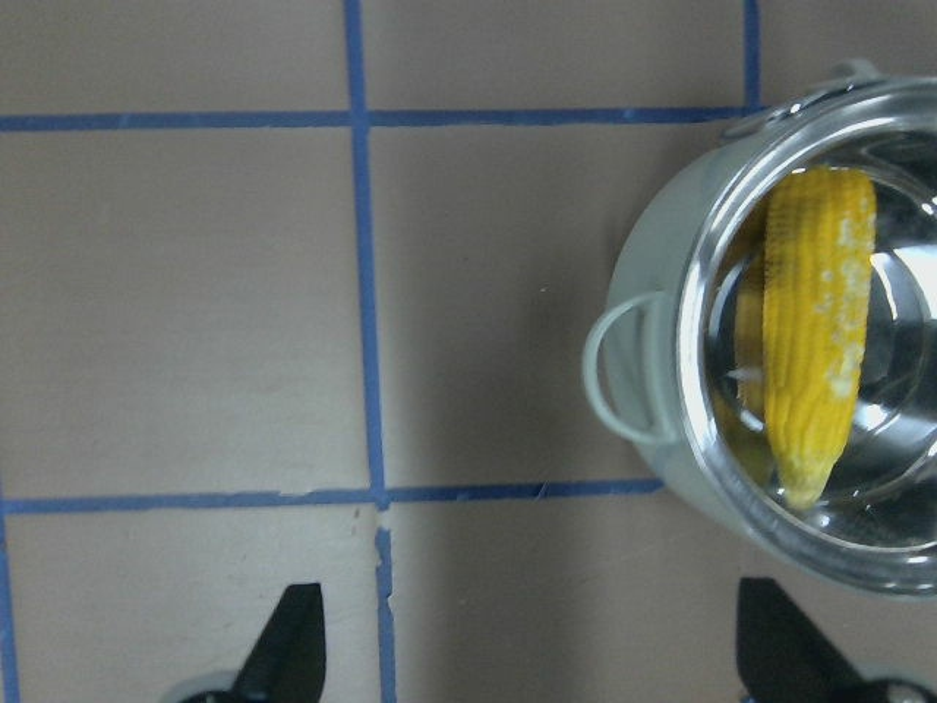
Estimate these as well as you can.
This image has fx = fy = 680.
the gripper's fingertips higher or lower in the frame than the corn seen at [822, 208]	lower
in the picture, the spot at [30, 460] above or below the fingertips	above
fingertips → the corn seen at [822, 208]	28 centimeters
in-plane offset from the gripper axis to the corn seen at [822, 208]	right by 16 centimeters and up by 11 centimeters
